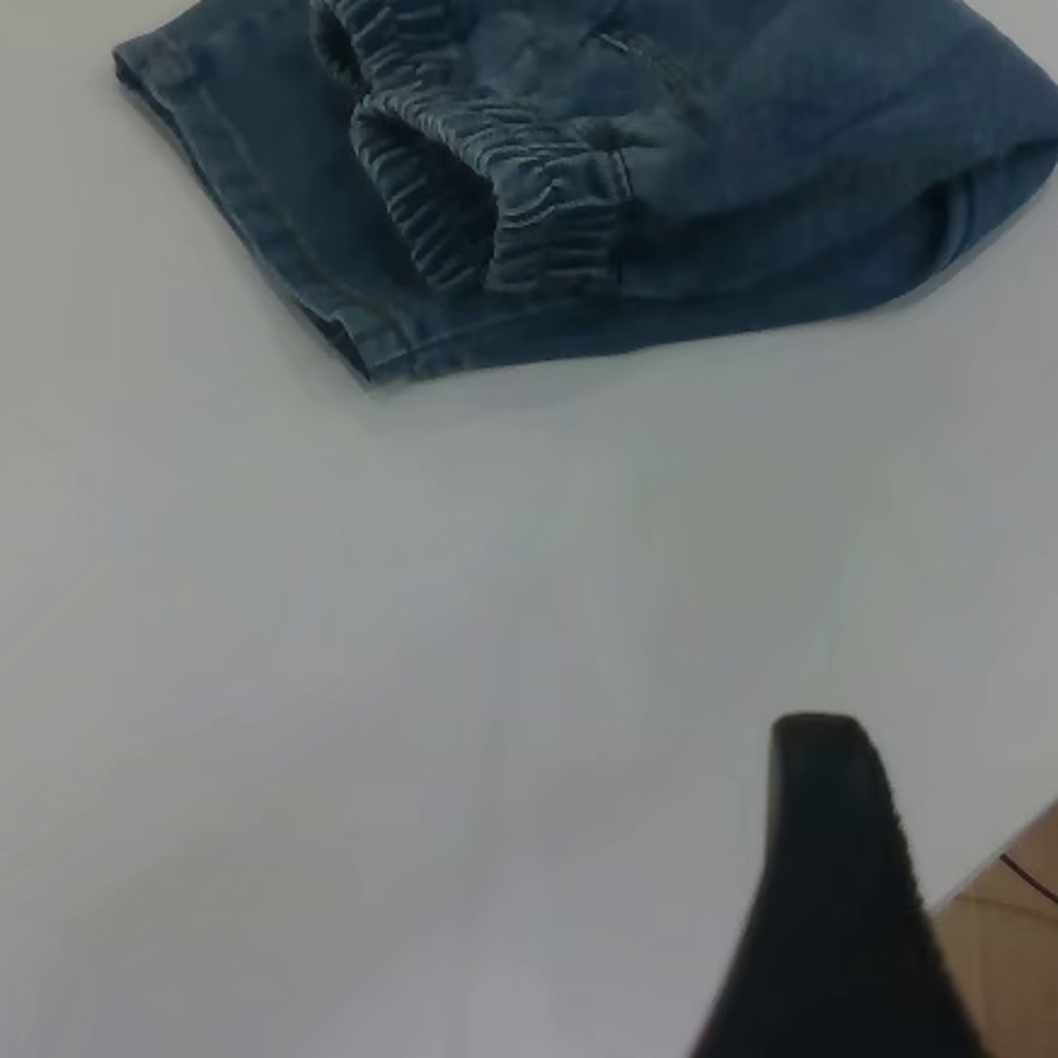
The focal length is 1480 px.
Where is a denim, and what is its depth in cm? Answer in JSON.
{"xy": [504, 127], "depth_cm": 46.8}
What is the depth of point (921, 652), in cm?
46.6
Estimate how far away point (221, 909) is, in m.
0.41
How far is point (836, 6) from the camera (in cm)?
53.2
